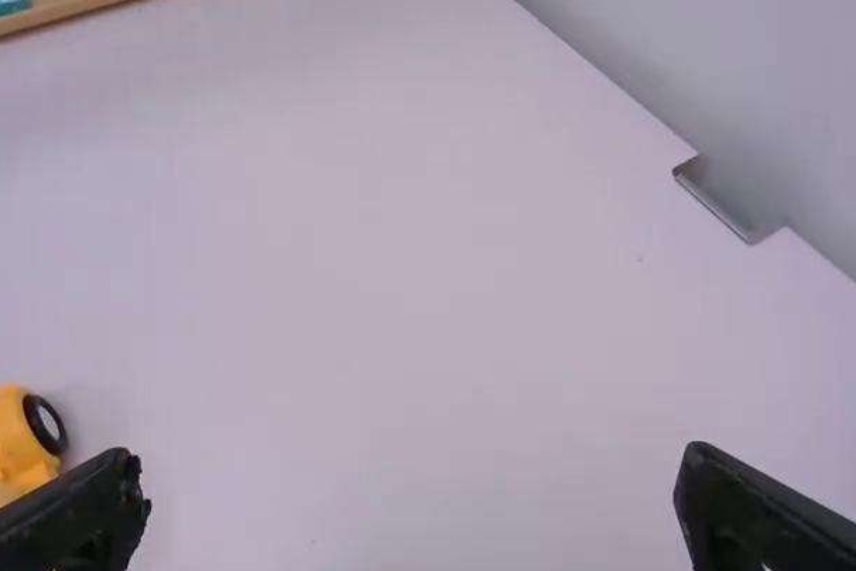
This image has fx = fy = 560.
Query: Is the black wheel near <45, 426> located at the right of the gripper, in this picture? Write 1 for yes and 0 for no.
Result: 0
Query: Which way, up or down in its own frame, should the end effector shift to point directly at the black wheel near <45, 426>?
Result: down
